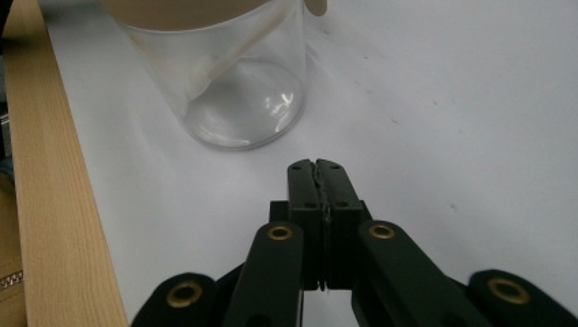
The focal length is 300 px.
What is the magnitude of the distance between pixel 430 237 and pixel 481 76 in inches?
4.29

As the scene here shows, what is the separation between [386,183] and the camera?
0.148m

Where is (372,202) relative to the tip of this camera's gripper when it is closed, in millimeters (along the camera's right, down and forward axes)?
(32, 12, 31)

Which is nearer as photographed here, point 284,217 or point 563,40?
point 284,217

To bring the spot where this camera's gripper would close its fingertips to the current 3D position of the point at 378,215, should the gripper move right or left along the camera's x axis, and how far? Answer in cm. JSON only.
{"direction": "right", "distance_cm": 3.4}

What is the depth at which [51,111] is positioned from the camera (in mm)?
206

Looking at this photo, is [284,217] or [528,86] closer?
[284,217]

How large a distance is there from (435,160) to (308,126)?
0.227ft

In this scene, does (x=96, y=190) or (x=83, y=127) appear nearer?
(x=96, y=190)

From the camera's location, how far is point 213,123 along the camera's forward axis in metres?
0.172

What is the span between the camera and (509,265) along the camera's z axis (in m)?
0.125

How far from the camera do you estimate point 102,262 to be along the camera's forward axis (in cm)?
15.0

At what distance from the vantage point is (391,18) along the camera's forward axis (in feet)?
0.687

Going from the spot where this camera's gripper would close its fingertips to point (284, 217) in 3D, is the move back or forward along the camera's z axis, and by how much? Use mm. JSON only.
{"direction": "back", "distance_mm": 28}

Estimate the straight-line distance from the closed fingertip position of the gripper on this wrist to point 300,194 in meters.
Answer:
0.029

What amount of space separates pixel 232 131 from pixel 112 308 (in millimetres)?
104

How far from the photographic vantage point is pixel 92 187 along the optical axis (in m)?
0.161

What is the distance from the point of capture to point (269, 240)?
67mm

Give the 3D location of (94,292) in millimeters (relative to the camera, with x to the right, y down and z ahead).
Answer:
(-94, 62, 142)

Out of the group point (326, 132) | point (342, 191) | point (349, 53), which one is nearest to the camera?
point (342, 191)

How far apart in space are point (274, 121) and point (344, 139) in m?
0.041

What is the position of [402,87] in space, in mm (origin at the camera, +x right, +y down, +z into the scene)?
(68, -45, 177)

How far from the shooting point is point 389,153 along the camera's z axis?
15.6 centimetres

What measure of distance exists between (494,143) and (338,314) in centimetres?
11.7

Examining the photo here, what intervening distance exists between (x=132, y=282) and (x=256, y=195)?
0.225 ft

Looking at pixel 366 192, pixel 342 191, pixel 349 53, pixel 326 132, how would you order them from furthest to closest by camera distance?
pixel 349 53
pixel 326 132
pixel 366 192
pixel 342 191

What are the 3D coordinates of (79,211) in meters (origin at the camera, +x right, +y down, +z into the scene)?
(-0.118, 0.028, 0.167)
